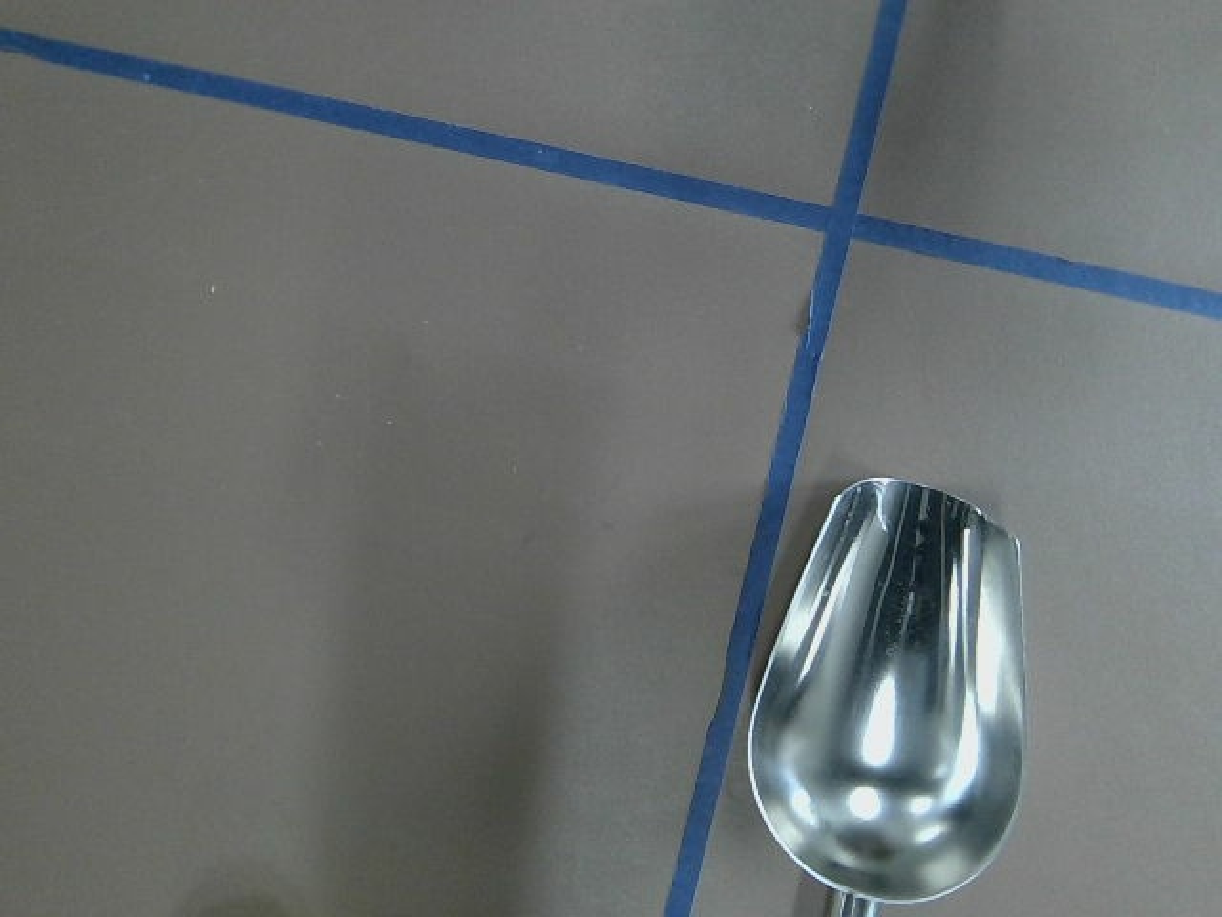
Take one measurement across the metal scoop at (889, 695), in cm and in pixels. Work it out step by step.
Actual size ≈ 10.0 cm
Edge pixels: (757, 695), (1024, 695)
Size in pixels = 1024 - 757 = 267 px
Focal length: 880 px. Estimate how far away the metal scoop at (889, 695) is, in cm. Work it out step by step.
Depth = focal length * actual size / size in pixels = 880 * 10.0 / 267 = 33.0 cm
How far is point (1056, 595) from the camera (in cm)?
34.9
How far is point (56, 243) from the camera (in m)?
0.361
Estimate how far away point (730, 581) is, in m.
0.353
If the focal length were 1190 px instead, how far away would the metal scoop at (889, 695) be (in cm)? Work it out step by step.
Depth = focal length * actual size / size in pixels = 1190 * 10.0 / 267 = 44.6 cm
